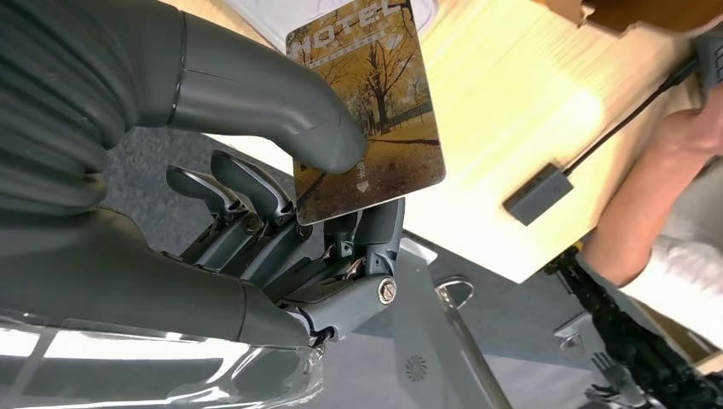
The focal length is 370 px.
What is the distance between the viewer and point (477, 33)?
0.27 meters

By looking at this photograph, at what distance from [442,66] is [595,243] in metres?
0.41

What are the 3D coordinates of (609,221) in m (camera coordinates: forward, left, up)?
(0.496, -0.339, -0.016)

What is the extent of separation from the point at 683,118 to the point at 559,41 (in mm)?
174

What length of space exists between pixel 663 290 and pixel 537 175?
1.000 feet

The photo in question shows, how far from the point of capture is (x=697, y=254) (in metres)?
0.51

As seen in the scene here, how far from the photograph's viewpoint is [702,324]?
51.8 cm

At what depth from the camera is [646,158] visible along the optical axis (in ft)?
1.37

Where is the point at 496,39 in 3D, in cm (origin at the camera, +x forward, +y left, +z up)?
(27.9, -10.4, 13.0)

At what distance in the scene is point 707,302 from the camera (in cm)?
50.0

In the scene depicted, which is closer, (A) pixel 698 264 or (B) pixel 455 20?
(B) pixel 455 20

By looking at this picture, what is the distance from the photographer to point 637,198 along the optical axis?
0.45 metres

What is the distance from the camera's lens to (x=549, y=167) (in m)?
0.40

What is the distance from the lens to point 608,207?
19.35 inches

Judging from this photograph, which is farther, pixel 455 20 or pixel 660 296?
pixel 660 296

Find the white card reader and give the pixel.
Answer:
[264,9]

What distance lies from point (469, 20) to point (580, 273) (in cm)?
211.9
